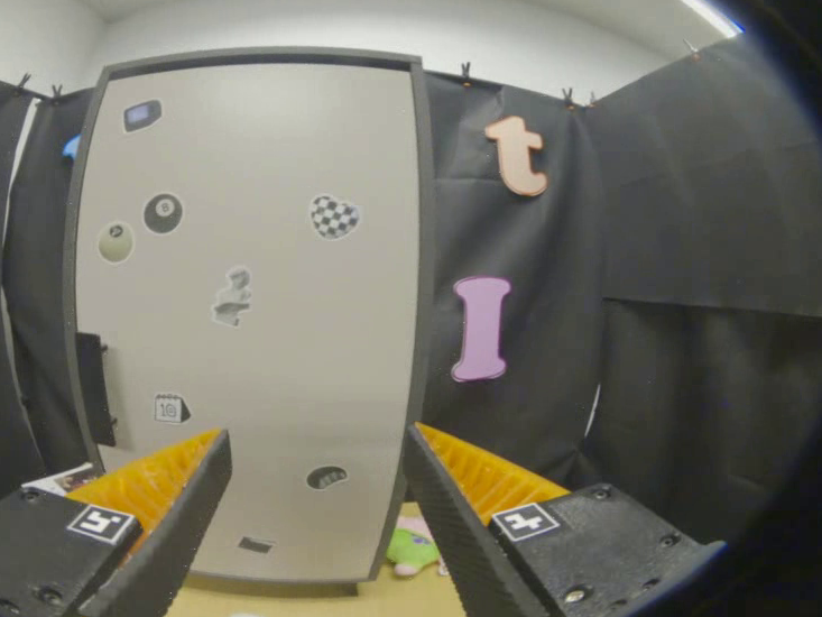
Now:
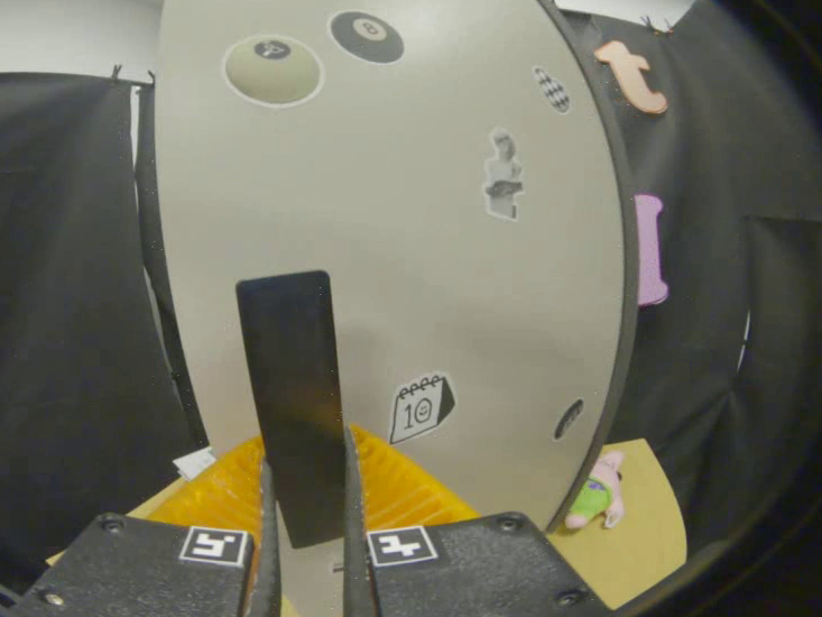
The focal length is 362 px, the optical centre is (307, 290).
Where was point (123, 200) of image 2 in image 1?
out of view
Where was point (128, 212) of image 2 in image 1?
out of view
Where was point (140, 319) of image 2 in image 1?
out of view
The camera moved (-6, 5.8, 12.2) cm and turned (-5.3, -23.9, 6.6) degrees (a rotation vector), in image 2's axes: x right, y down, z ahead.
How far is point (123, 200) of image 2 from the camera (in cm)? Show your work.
Match in image 1: out of view, so can't triangulate
Depth by eye ≈ 96.3 cm
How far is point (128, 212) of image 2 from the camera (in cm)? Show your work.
Match in image 1: out of view, so can't triangulate
Depth by eye ≈ 97.6 cm
